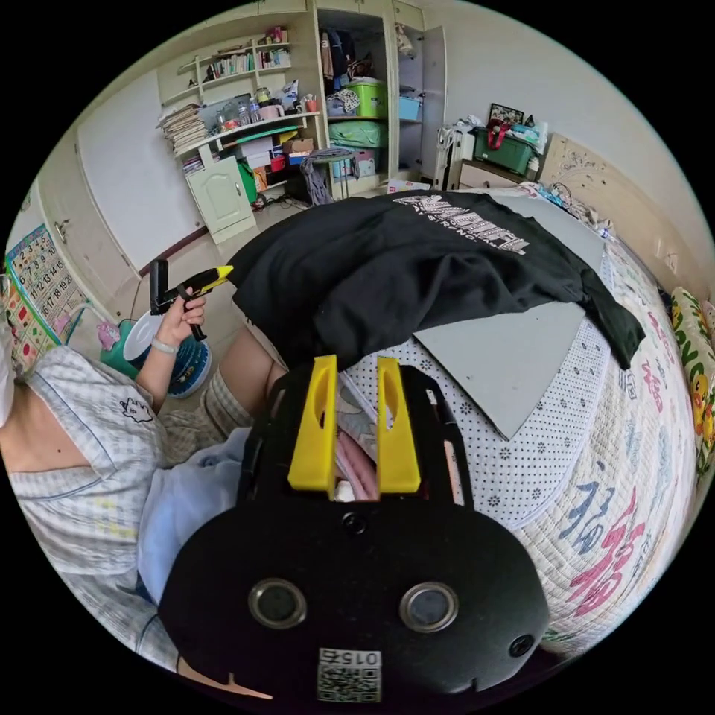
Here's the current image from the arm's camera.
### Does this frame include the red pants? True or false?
false

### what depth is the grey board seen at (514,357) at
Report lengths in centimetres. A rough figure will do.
18cm, roughly.

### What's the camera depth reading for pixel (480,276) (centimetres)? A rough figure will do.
Maybe 19cm.

